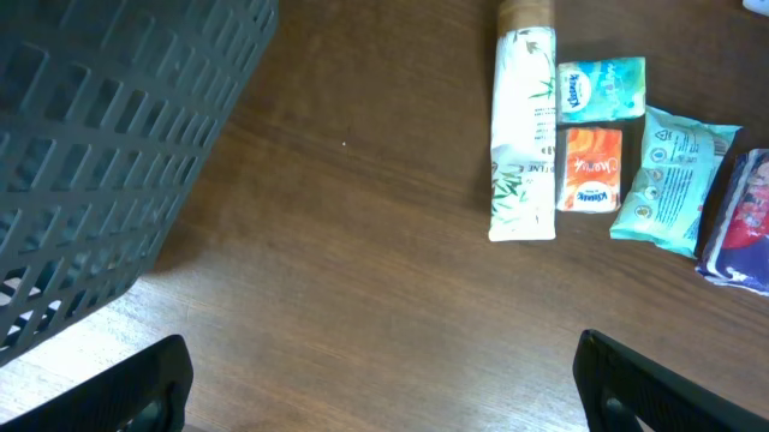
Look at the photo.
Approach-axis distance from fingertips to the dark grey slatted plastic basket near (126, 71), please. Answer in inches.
About 5.5 in.

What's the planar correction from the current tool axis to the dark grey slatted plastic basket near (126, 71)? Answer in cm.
13.3 cm to the left, 5.2 cm up.

